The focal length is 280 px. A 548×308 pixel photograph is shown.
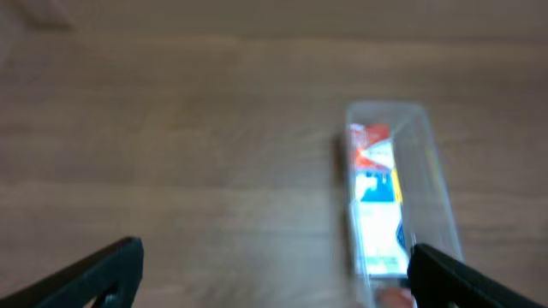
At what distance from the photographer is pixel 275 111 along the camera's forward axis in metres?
0.57

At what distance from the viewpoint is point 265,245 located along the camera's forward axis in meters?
0.47

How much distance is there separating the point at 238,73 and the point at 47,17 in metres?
0.47

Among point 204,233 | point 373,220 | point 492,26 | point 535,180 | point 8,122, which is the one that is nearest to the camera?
point 373,220

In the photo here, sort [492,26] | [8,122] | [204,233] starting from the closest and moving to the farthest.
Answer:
1. [204,233]
2. [8,122]
3. [492,26]

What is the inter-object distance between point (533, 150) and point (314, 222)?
1.505 ft

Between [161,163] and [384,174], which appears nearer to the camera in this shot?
[384,174]

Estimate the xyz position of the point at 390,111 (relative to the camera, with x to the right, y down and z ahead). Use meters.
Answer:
(0.190, -0.072, 0.457)

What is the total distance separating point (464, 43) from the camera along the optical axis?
2.110ft

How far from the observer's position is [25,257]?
0.46 m

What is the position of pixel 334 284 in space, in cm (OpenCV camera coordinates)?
(9.4, 20.8, 44.5)

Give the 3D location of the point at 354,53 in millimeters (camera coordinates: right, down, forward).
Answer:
(180, -231, 628)

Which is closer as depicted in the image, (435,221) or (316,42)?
(435,221)

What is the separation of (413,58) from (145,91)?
595 millimetres

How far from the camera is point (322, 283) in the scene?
44.5 centimetres

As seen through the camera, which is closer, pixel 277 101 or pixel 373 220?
pixel 373 220

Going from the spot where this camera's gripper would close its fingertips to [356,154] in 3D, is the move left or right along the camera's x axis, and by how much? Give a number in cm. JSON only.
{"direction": "right", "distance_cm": 13.6}

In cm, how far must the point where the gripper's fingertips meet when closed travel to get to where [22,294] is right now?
6.4

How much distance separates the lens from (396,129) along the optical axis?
19.10 inches

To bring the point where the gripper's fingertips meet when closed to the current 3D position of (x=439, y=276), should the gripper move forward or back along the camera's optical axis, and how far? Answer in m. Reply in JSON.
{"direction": "back", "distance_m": 0.017}

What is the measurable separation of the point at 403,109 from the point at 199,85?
1.319 ft

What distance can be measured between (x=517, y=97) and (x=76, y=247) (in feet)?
2.96

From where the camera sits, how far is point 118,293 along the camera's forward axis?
8.4cm

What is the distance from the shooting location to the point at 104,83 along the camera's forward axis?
0.59 m

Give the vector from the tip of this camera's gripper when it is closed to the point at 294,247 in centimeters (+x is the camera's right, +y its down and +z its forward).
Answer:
(3.3, 12.1, 37.0)

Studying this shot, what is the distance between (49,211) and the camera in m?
0.48

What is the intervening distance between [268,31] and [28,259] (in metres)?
0.64
